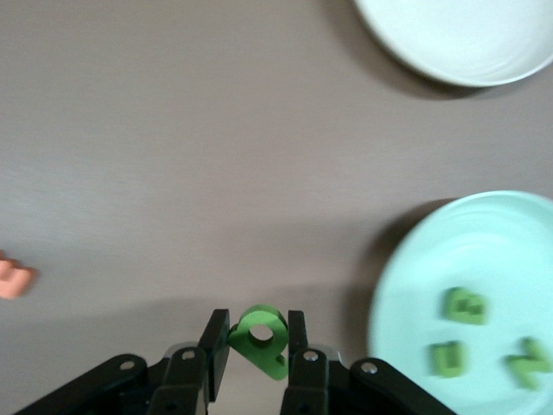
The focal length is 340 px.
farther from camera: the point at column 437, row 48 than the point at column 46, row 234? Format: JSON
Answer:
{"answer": true}
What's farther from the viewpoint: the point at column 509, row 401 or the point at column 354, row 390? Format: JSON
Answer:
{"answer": "point at column 509, row 401"}
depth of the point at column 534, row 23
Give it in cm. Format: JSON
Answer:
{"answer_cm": 26.6}
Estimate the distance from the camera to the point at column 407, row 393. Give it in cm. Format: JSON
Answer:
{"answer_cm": 9.7}
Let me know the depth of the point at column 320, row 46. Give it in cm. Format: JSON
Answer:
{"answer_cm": 24.8}
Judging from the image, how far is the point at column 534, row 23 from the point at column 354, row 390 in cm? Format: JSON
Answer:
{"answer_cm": 31.5}
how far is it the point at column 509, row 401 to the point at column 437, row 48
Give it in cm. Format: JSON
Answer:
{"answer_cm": 27.0}
